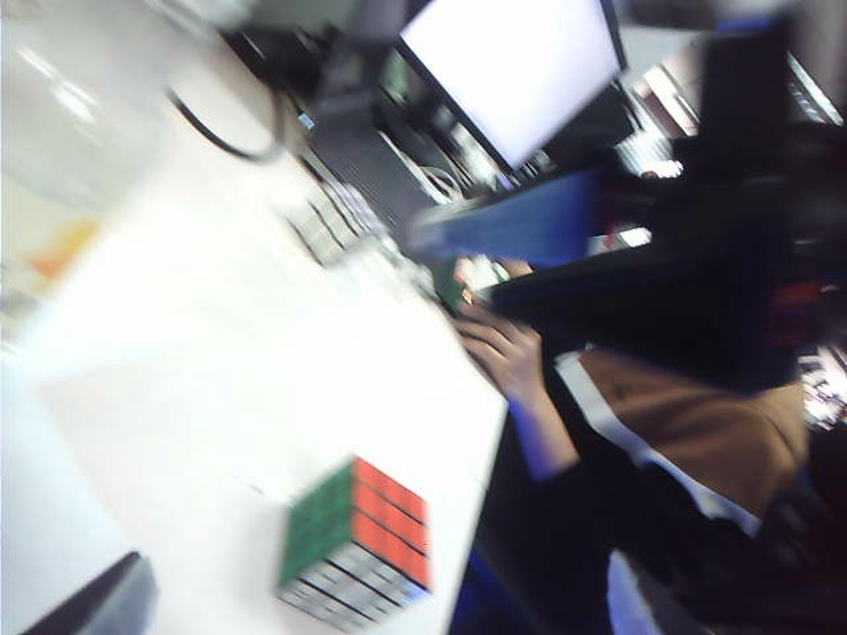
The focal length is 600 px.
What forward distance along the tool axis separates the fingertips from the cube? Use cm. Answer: 13.4 centimetres
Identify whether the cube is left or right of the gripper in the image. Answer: left
